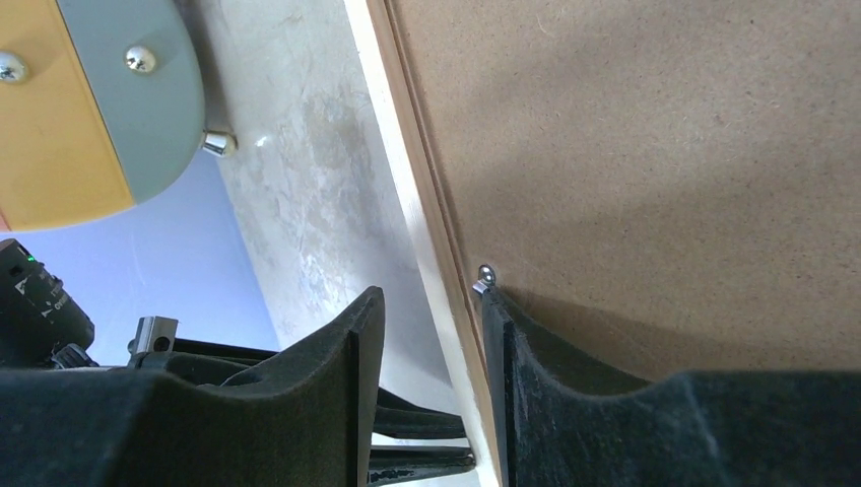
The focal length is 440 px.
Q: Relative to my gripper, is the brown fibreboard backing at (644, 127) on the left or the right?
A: right
